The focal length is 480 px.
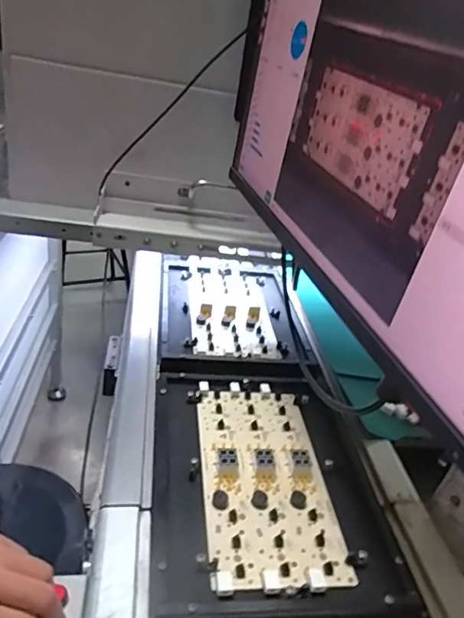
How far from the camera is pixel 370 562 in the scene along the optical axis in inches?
17.73

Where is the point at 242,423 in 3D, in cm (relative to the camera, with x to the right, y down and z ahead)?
(1.3, 14.0, 59.3)

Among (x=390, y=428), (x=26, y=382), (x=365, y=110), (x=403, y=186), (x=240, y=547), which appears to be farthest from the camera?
(x=26, y=382)

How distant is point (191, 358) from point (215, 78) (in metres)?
0.386

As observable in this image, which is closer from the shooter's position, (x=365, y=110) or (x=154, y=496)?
(x=365, y=110)

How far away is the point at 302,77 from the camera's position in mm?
483

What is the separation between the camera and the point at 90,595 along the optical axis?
1.260 feet

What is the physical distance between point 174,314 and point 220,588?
0.461 m

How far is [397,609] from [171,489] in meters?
0.231

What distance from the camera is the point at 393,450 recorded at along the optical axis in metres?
0.579

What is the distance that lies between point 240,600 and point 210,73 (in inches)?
24.05

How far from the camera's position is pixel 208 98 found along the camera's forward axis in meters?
0.678

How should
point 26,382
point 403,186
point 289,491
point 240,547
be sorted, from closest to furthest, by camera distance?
point 403,186, point 240,547, point 289,491, point 26,382

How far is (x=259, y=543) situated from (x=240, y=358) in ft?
0.933

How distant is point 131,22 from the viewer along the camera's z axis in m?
0.690

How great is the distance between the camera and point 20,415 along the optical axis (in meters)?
1.131

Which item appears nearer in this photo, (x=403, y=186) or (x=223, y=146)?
(x=403, y=186)

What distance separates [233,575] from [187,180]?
55.1cm

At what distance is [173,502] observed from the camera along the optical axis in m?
0.482

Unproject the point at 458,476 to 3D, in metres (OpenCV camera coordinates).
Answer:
(0.248, 0.183, 0.529)

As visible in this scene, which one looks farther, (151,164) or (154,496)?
(151,164)

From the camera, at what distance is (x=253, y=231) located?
76.2 cm

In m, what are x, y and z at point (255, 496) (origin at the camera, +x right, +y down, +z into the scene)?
(0.024, 0.193, 0.495)
